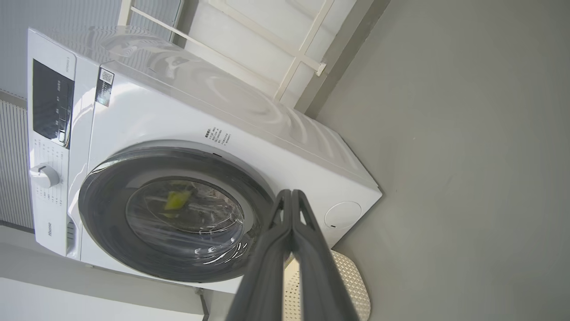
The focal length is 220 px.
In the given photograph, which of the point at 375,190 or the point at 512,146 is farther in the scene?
the point at 375,190

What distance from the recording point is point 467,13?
55.6cm

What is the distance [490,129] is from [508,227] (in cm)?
18.6

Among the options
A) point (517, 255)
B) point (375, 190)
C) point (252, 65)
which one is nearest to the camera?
point (517, 255)

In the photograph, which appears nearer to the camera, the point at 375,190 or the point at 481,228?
the point at 481,228

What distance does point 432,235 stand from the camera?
1.469 ft

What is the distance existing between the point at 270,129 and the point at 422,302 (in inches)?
18.36

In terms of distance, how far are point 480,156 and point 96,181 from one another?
0.730m

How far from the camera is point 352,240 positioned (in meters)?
0.648

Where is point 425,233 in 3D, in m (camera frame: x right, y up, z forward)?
(0.296, -0.157, 0.461)

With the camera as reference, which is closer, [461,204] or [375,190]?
[461,204]

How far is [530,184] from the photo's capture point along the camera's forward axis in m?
0.332

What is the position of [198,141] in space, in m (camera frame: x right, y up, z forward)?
(-0.170, 0.035, 0.430)

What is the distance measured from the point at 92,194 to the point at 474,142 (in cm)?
75.7

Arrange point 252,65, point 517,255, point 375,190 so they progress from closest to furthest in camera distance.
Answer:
point 517,255 < point 375,190 < point 252,65

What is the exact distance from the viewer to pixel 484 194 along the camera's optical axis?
1.270ft

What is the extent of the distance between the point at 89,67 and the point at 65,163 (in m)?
0.208

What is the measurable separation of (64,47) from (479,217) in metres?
0.749

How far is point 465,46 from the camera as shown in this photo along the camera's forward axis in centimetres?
53.1

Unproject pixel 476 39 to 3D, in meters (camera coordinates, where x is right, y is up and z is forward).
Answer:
(0.455, 0.285, 0.509)

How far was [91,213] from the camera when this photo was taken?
0.429 metres

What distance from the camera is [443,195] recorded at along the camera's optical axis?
0.456 metres

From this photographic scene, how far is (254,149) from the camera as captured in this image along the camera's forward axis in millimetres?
459
